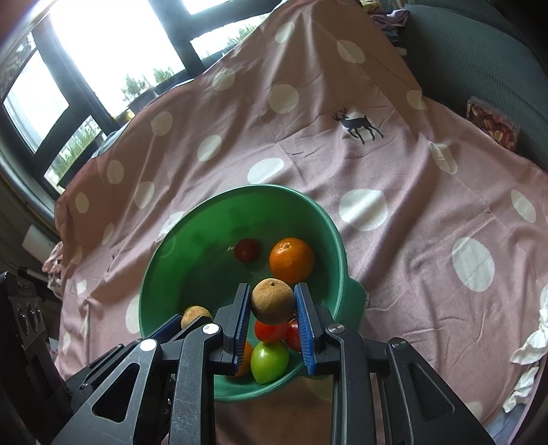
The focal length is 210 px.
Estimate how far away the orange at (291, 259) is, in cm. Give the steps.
True size ≈ 4.6 cm
Edge pixels: (272, 249), (312, 271)
Size in pixels = √((312 - 272)² + (271 - 249)²) = 46 px
Distance = focal length × true size / size in pixels = 210 × 4.6 / 46 = 21.0 cm
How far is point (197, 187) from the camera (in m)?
0.404
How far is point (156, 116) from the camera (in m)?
0.436
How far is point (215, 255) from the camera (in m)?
0.266
